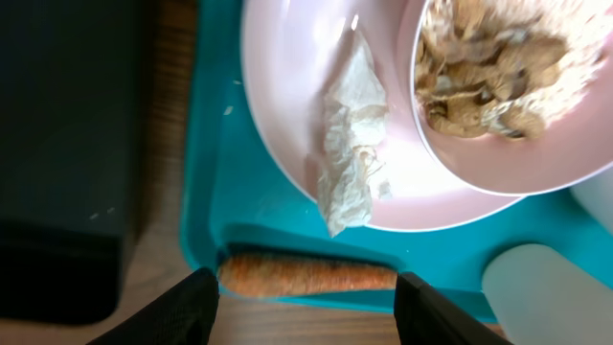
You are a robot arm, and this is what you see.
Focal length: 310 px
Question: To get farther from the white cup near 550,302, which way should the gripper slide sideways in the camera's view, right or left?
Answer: left

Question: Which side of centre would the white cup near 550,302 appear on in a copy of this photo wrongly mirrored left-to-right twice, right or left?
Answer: right

